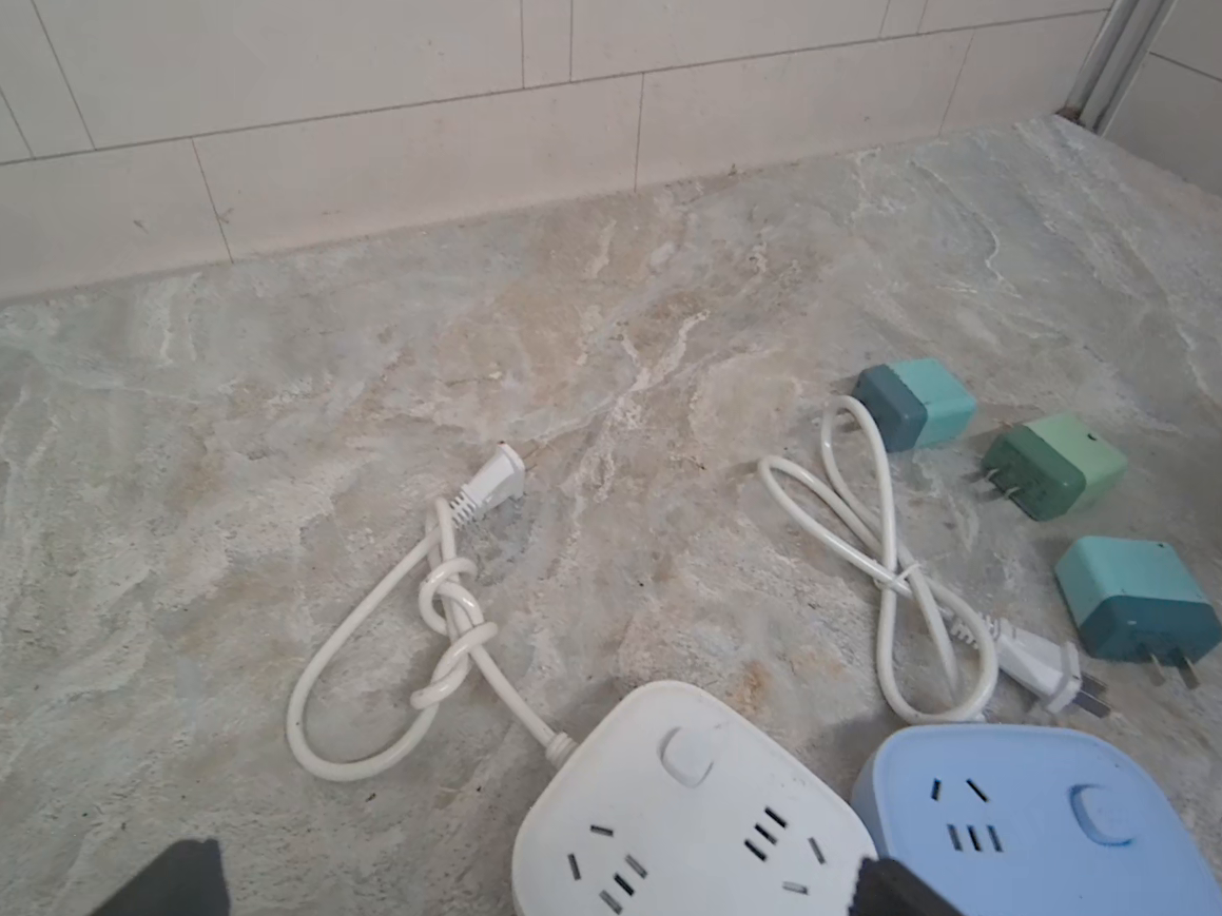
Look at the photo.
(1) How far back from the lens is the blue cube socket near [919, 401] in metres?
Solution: 0.364 meters
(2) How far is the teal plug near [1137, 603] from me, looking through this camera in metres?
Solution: 0.286 meters
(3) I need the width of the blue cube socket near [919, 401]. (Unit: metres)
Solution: 0.049 meters
